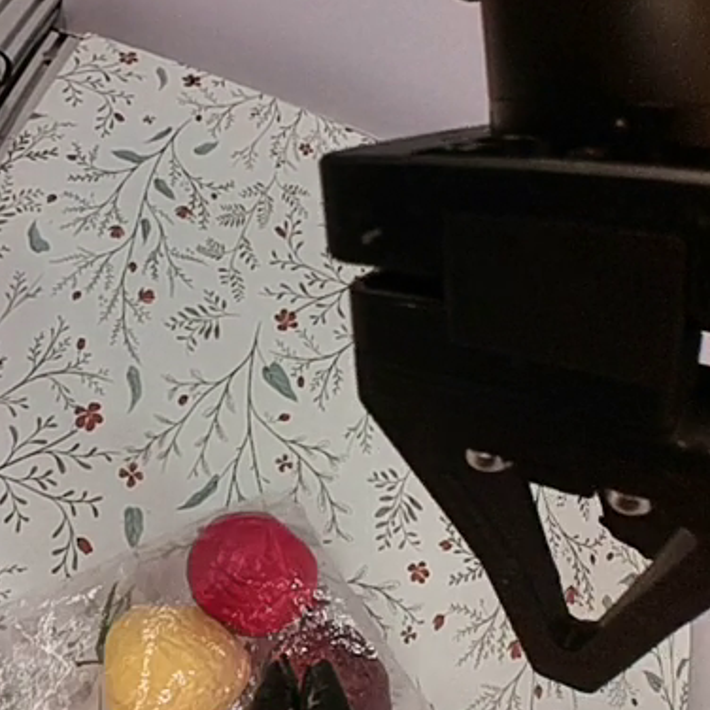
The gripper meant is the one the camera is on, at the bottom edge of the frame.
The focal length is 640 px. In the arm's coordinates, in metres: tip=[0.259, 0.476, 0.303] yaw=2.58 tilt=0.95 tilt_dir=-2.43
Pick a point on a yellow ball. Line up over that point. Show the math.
Yellow ball: pixel (176, 669)
Going straight down, the gripper lands at: (125, 652)
Error right in the picture ≈ 0.024 m
Error up in the picture ≈ -0.008 m
Picture right, in the arm's axes = (cos(yaw), sin(yaw)) = (cos(2.58), sin(2.58)) = (-0.846, 0.533)
Picture up, in the arm's axes = (-sin(yaw), cos(yaw)) = (-0.533, -0.846)
Move = error right × picture right + error up × picture up = 0.024 × (-0.846, 0.533) + (-0.008) × (-0.533, -0.846) = (-0.016, 0.020) m
New position = tip + move = (0.259, 0.476) + (-0.016, 0.020) = (0.243, 0.496) m
Length of the move = √((-0.016)² + 0.020²) = 0.026 m
Lined up already (within 0.02 m)? 0.026 ≥ 0.02, so no
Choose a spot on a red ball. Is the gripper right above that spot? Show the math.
Red ball: pixel (252, 573)
Going straight down, the gripper lands at: (125, 652)
Error right in the picture ≈ 0.065 m
Error up in the picture ≈ 0.045 m
Picture right, in the arm's axes = (cos(yaw), sin(yaw)) = (cos(2.58), sin(2.58)) = (-0.846, 0.533)
Picture up, in the arm's axes = (-sin(yaw), cos(yaw)) = (-0.533, -0.846)
Move = error right × picture right + error up × picture up = 0.065 × (-0.846, 0.533) + 0.045 × (-0.533, -0.846) = (-0.079, -0.003) m
New position = tip + move = (0.259, 0.476) + (-0.079, -0.003) = (0.180, 0.473) m
Length of the move = √((-0.079)² + (-0.003)²) = 0.079 m
Lined up (within 0.02 m)? 0.079 ≥ 0.02, so no
